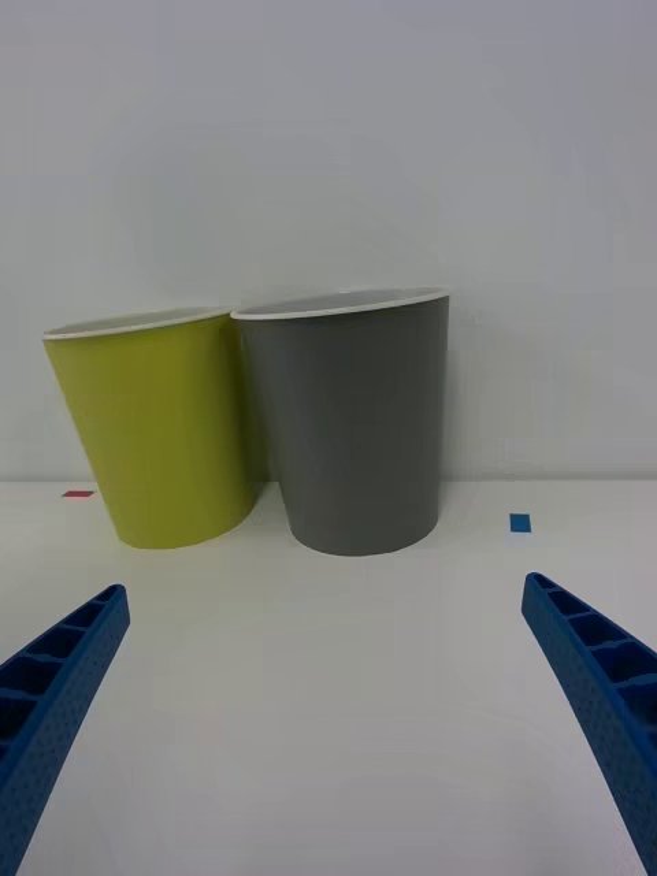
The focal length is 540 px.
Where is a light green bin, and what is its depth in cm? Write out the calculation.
Pixel: (158, 431)
Edges: (83, 446), (247, 409)
Size in pixels = √((247 - 83)² + (446 - 409)²) = 168 px
True size ≈ 16.8 cm
Depth = focal length · true size / size in pixels = 540 · 16.8 / 168 = 54.0 cm
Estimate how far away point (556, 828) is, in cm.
25.6
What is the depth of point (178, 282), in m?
0.627
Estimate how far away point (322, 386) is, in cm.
43.8
